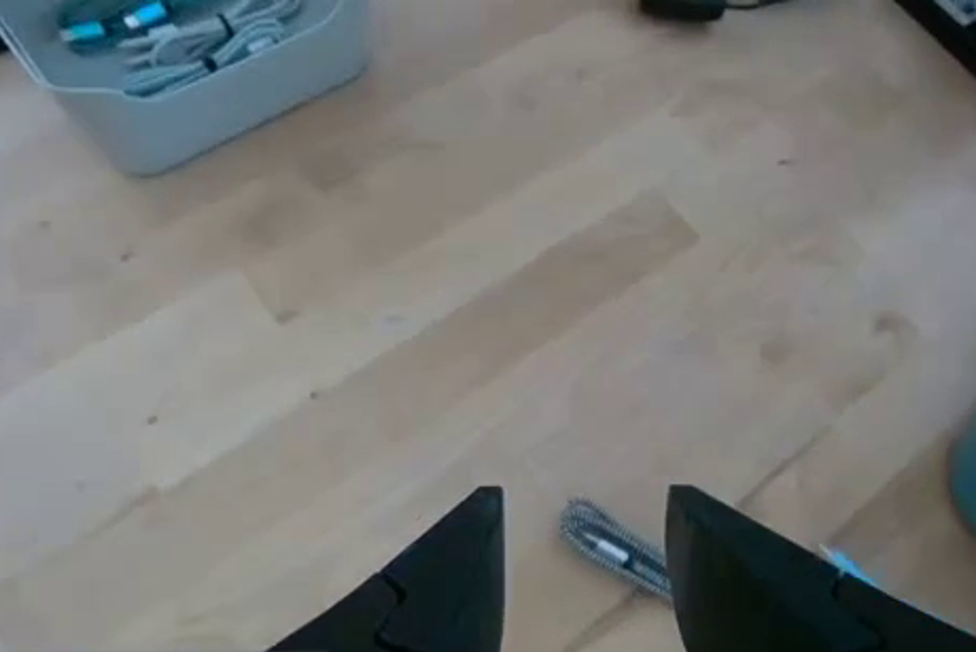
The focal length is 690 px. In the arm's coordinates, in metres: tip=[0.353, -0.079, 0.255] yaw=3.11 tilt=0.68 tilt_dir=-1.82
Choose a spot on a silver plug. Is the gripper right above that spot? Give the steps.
Silver plug: at (618, 555)
Spot straight below the gripper: (451, 582)
Offset right in the picture ≈ 0.084 m
Offset up in the picture ≈ 0.013 m
Picture right, in the arm's axes = (cos(yaw), sin(yaw)) = (cos(3.11), sin(3.11)) = (-1.000, 0.032)
Picture up, in the arm's axes = (-sin(yaw), cos(yaw)) = (-0.032, -1.000)
Move = offset right × picture right + offset up × picture up = 0.084 × (-1.000, 0.032) + 0.013 × (-0.032, -1.000) = (-0.084, -0.010) m
Target = tip + move = (0.353, -0.079) + (-0.084, -0.010) = (0.269, -0.089) m
Length of the move = √((-0.084)² + (-0.010)²) = 0.085 m
Lined up (within 0.02 m)? 0.085 ≥ 0.02, so no
